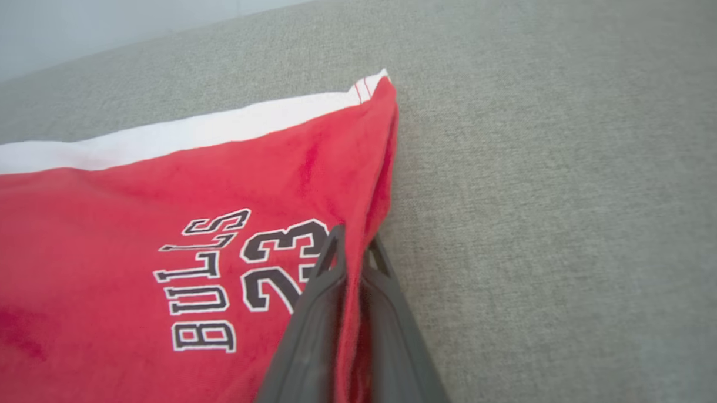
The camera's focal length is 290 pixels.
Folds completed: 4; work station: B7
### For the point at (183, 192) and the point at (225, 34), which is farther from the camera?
point at (225, 34)

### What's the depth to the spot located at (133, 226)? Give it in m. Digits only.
0.117

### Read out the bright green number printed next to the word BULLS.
It's 23, but it's black, not green.

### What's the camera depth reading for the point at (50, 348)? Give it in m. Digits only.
0.101

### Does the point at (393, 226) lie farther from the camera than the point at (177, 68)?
No.

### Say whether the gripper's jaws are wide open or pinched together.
Pinched together

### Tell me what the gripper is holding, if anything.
The gripper is holding the edge of a red piece of fabric with a white band.

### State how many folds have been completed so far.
4 folds have been completed so far.

